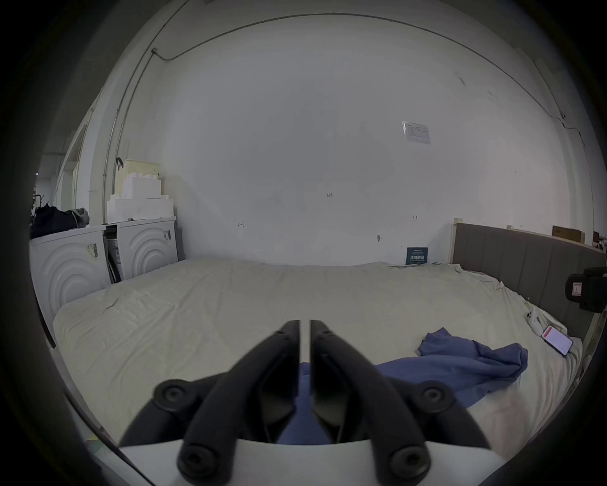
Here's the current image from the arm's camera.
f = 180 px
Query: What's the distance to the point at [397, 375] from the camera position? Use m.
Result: 0.280 m.
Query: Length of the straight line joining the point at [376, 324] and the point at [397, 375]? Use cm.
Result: roughly 20.1 cm
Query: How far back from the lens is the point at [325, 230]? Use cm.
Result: About 118.6 cm.
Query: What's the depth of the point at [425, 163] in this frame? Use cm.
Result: The point at [425, 163] sits about 100.8 cm away.
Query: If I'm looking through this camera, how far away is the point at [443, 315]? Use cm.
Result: The camera is 45.1 cm from the point at [443, 315].
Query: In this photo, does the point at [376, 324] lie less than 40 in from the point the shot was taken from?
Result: Yes.
